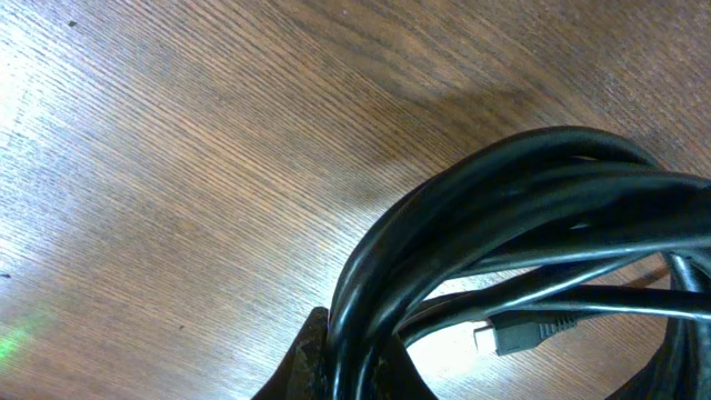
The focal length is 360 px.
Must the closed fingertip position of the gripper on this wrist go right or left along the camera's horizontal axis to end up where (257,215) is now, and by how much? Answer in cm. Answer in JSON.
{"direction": "left", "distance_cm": 4.5}

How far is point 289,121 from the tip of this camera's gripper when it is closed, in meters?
0.087

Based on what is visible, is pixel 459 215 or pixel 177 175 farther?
pixel 177 175

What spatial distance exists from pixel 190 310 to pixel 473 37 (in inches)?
7.43

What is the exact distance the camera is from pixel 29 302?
7.58 inches

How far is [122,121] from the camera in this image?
146 millimetres

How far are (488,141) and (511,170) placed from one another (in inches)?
3.19

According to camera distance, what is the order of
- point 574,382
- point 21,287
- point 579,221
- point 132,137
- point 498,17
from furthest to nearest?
point 574,382, point 21,287, point 132,137, point 498,17, point 579,221

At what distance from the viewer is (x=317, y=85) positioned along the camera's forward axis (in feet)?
0.456

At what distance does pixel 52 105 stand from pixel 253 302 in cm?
12.4

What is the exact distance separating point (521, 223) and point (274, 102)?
0.351ft

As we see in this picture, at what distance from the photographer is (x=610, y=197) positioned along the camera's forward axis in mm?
66

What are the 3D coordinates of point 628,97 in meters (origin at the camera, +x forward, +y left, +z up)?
(0.140, -0.106, 0.041)

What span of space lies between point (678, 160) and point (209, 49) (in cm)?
19.6

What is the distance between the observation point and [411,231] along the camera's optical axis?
69 mm

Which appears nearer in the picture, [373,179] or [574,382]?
[373,179]

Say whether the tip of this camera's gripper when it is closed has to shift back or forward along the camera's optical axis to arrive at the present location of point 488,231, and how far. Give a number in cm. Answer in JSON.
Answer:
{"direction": "back", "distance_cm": 2.8}

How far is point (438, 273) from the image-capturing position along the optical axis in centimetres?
6.7

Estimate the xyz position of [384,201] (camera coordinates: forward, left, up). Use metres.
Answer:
(0.162, -0.012, 0.000)

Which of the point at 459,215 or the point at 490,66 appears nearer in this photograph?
the point at 459,215

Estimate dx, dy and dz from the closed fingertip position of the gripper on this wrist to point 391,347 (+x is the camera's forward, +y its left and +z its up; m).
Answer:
(-0.024, -0.008, 0.005)

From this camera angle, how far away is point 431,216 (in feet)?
0.226

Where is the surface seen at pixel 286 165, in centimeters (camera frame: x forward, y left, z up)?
(15.4, 3.0, 1.5)

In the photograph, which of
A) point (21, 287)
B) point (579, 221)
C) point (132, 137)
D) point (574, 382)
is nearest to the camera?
point (579, 221)

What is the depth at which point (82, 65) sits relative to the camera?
0.136 meters

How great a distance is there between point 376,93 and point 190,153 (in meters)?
0.082

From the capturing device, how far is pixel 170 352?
21.0cm
